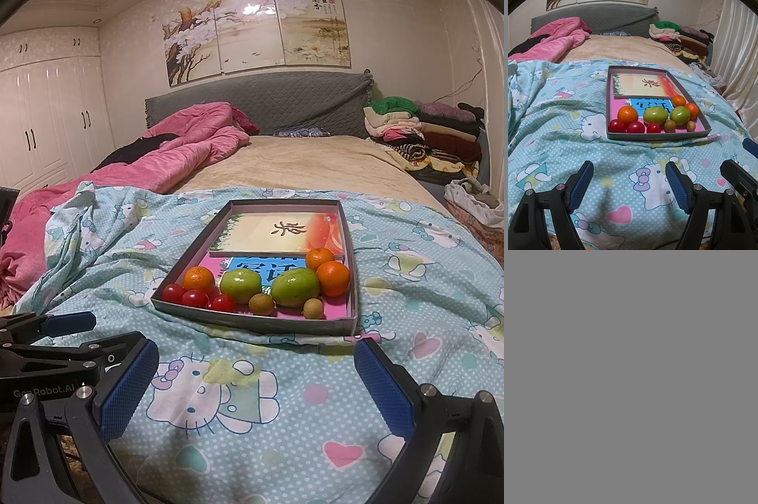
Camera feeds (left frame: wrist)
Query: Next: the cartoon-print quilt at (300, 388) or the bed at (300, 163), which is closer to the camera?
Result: the cartoon-print quilt
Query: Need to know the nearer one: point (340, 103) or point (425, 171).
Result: point (425, 171)
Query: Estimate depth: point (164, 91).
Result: 1.980 metres
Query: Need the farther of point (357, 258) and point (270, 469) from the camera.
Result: point (357, 258)
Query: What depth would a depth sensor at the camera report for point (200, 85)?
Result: 1.832 metres
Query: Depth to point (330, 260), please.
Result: 0.283 metres
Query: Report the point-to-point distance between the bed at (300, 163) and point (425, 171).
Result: 0.993 metres
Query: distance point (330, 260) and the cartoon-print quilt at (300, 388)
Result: 0.159 metres
